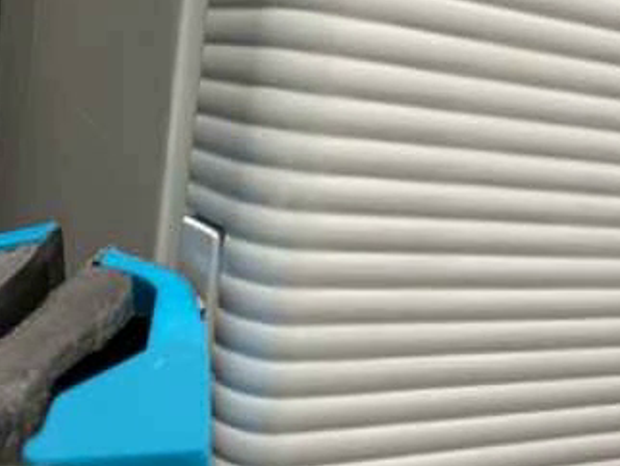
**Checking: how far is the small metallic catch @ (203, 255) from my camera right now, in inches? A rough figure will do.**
7 inches.

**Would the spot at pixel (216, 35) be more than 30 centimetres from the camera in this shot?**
No.

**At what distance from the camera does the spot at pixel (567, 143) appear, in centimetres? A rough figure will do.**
18 centimetres.

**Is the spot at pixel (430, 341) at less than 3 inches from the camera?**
No.

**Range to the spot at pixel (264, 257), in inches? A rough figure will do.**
6 inches.

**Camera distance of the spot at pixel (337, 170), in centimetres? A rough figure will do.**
16 centimetres.

